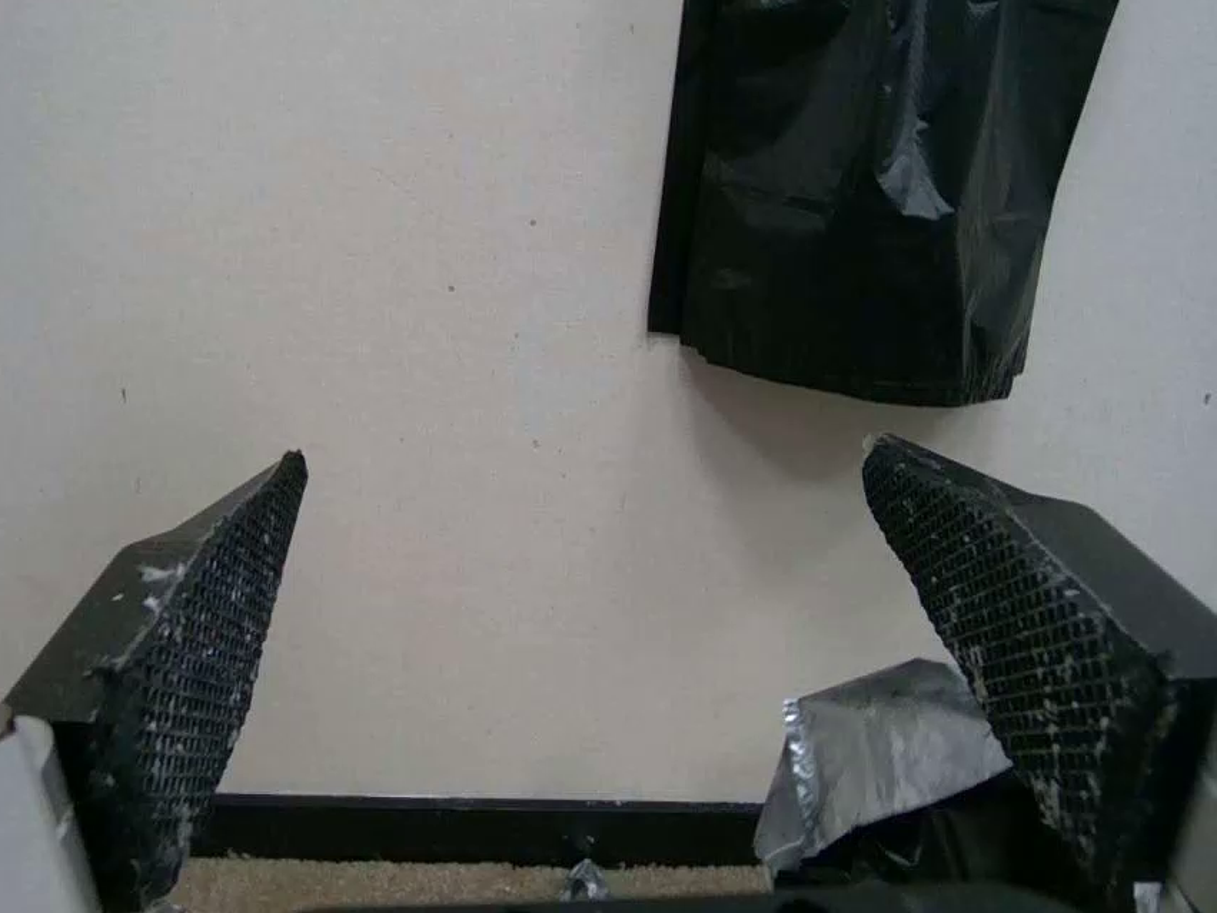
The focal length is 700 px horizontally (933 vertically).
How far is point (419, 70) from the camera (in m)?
0.503
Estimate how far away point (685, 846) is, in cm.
68.1
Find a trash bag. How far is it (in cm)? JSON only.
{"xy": [881, 95], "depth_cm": 44.1}
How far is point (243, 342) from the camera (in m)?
0.549
